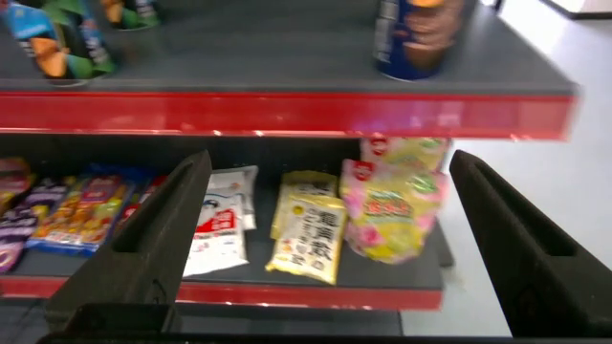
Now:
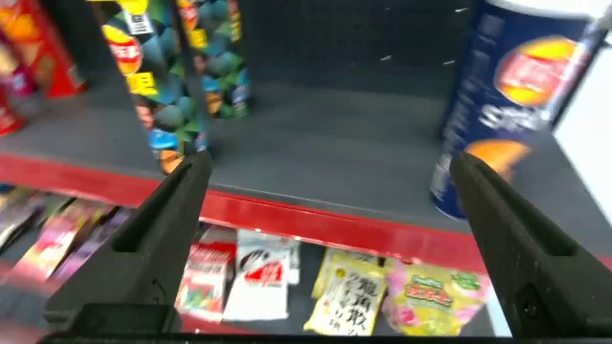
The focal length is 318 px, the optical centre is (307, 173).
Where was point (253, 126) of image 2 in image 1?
[168, 32]
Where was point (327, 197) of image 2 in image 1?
[259, 78]
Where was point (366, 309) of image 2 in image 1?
[329, 239]
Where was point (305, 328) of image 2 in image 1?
[268, 268]
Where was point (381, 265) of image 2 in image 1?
[337, 194]
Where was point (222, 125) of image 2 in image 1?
[128, 34]
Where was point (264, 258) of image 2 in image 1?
[213, 207]
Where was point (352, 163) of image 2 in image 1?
[286, 49]
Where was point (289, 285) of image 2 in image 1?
[244, 230]
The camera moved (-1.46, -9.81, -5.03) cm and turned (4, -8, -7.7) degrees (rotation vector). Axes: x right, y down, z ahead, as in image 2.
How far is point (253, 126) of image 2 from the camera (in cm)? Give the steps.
Same point in image 1: (168, 32)
Lens distortion: small
Corrected for the turn = (168, 32) rotated by (-4, 8, 7.7) degrees = (238, 50)
Parallax in y = 50 − 126 = -76 px
Pixels from centre = 50 − 173 = -123 px
Depth = (focal length × move down − pixels from centre × move ahead) ÷ parallax = (318 × (-9.81) − (-123) × (-5.03)) ÷ (-76) = (-3119.58 − 618.69) ÷ (-76) = -3738.27 ÷ (-76) = 49.2 cm
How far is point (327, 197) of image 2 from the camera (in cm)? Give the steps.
Same point in image 1: (259, 78)
Lens distortion: small
Corrected for the turn = (259, 78) rotated by (-4, 8, 7.7) degrees = (315, 100)
Parallax in y = 100 − 197 = -97 px
Pixels from centre = 100 − 173 = -73 px
Depth = (focal length × move down − pixels from centre × move ahead) ÷ parallax = (318 × (-9.81) − (-73) × (-5.03)) ÷ (-97) = (-3119.58 − 367.19) ÷ (-97) = -3486.77 ÷ (-97) = 35.9 cm
